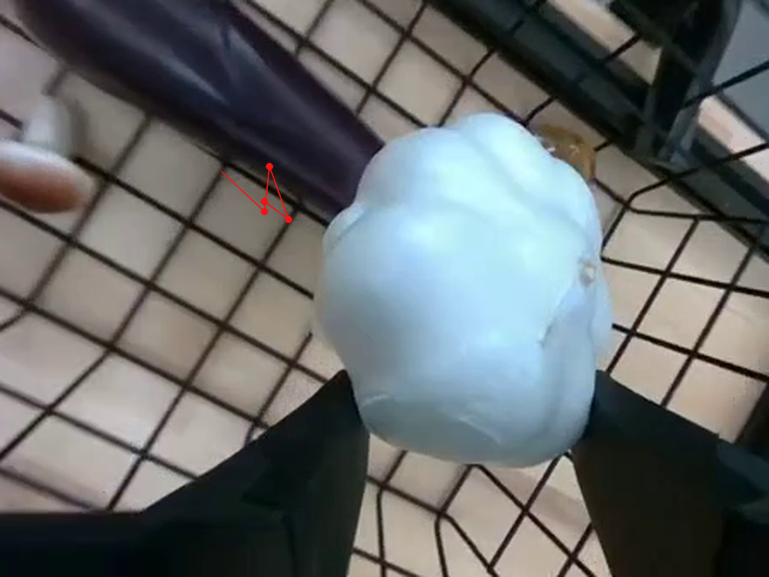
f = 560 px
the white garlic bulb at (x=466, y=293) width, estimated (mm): 46
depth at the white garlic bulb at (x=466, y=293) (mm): 79
